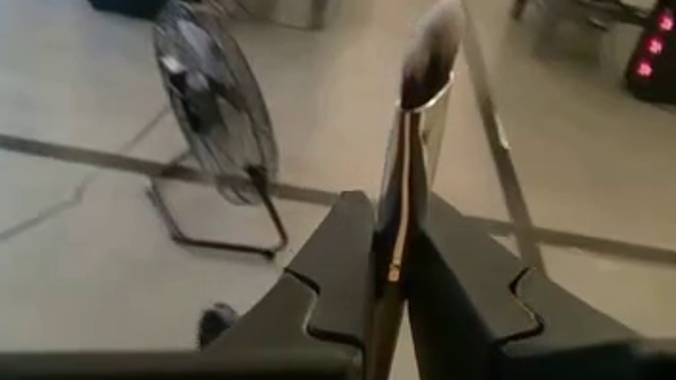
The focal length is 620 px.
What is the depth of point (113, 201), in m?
1.69
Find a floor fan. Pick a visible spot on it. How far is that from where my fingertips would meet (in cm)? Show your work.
Where the fingertips would meet: at (394, 211), depth ~ 10.9 cm
Floor fan: at (218, 105), depth ~ 145.2 cm
Ahead = object depth - fingertip depth = 145.2 - 10.9 = 134.3 cm
Right of the fingertips ~ -28.3 cm
Down from the fingertips ~ -1.9 cm
Distance = sqrt(ahead**2 + right**2 + down**2) = sqrt(134.3**2 + (-28.3)**2 + (-1.9)**2) = 137.3 cm
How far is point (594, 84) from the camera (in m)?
2.96
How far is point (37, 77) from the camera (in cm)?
216.0
